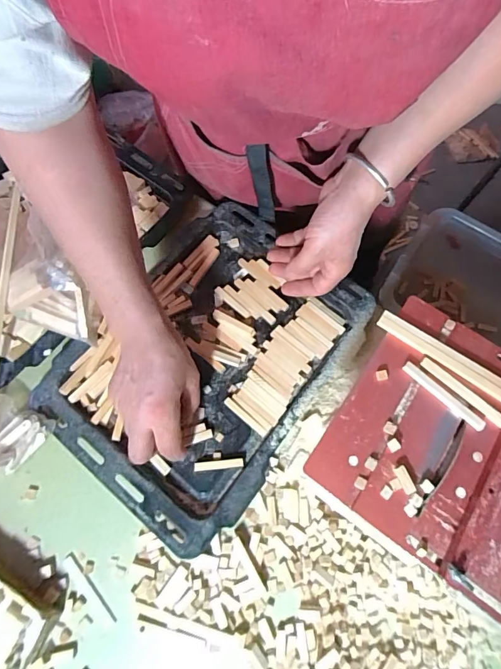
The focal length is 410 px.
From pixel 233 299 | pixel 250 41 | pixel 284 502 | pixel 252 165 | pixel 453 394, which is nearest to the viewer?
pixel 250 41

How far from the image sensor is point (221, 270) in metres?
0.54

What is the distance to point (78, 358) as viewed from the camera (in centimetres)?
50.0

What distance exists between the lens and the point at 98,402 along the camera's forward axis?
1.643 ft

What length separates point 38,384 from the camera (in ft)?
1.65

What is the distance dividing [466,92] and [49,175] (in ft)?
1.16

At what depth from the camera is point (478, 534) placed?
12.54 inches

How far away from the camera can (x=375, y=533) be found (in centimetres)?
44.3

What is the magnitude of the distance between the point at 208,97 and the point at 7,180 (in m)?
0.46

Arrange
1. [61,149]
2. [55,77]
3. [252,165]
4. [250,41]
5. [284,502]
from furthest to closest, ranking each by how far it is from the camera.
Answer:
[284,502] > [252,165] > [61,149] > [55,77] > [250,41]

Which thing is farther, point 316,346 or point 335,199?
point 316,346

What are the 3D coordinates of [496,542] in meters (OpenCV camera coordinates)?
(0.197, 0.162, 0.330)

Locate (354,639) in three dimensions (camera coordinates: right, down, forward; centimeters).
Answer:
(10.3, 28.6, 42.6)

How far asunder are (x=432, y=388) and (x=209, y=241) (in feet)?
1.09

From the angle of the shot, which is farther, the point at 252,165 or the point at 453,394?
the point at 252,165

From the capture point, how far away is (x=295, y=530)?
45.3 cm

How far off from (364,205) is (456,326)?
148mm

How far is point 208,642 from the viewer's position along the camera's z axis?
43.8 cm

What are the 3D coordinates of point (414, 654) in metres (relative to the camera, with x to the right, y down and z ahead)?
(0.158, 0.296, 0.416)

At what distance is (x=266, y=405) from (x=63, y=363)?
24.0 cm

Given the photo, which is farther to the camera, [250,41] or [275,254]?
[275,254]

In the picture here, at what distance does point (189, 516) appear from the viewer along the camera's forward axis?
45.2 cm

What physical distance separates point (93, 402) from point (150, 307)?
0.17 metres
